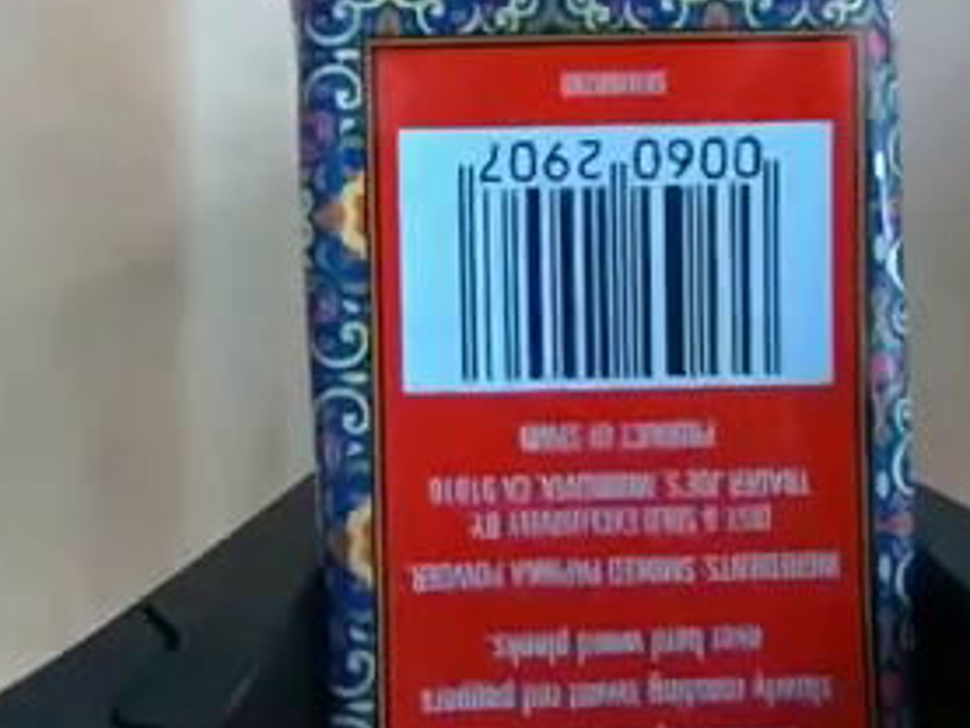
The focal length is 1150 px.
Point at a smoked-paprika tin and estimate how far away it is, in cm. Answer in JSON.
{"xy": [600, 78], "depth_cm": 7.6}
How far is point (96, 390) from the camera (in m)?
0.148
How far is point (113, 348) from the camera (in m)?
0.149
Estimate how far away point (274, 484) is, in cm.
14.6
